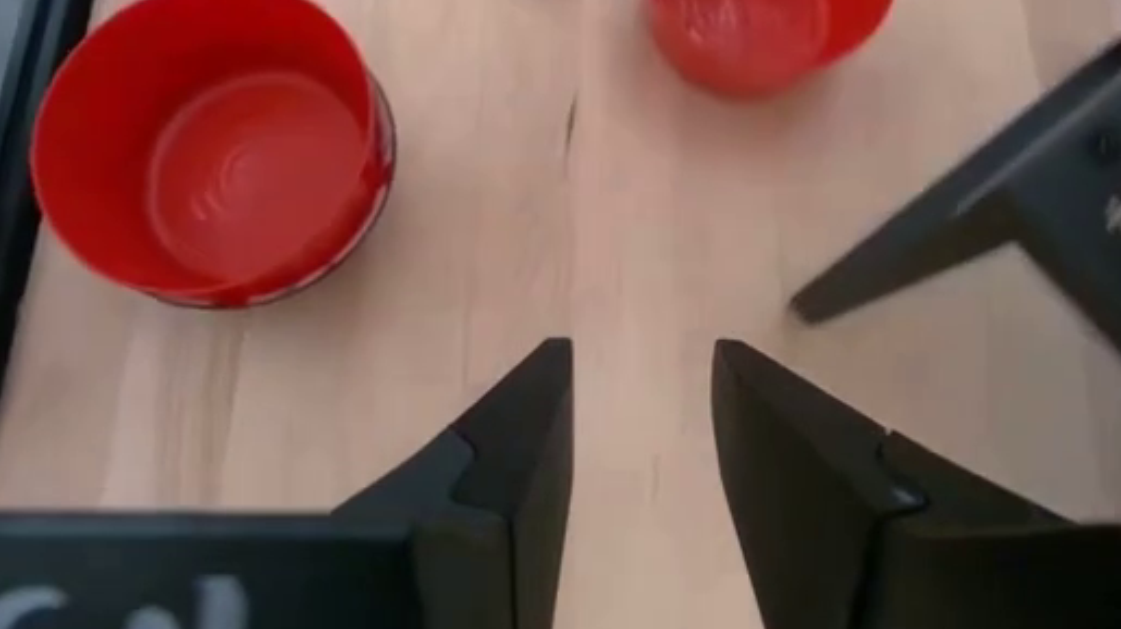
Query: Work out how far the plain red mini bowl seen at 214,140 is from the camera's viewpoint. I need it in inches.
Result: about 11.6 in
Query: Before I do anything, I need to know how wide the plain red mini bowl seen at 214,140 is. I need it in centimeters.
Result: about 12.1 cm
